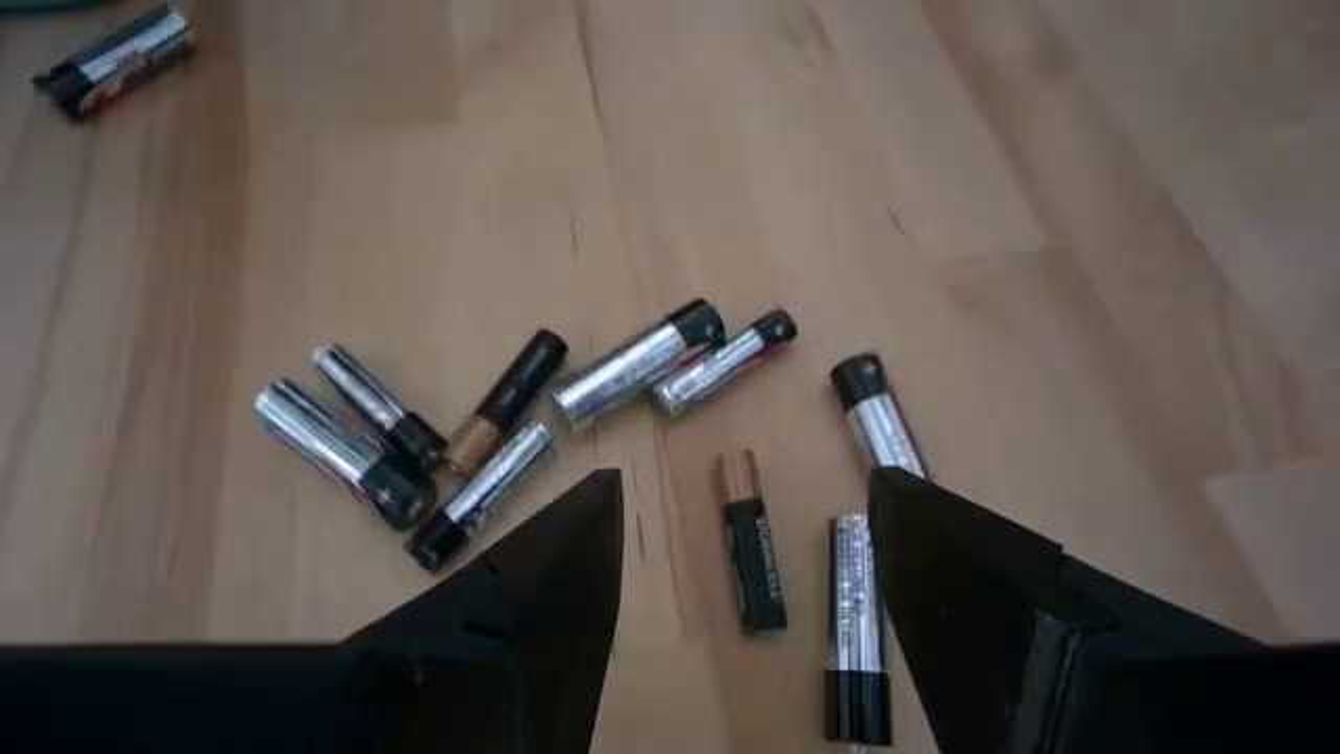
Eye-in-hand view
Query: Suppose a robot drags the AA battery at (342,451) a little to the left. Relative to the image, is that away from the centre or toward the centre?
Result: Away from the centre.
Query: To set a cup at the far right of the pair in the image, next to which object should it go, the silver battery at (853,597) or the AA battery at (342,451)?
Result: The silver battery.
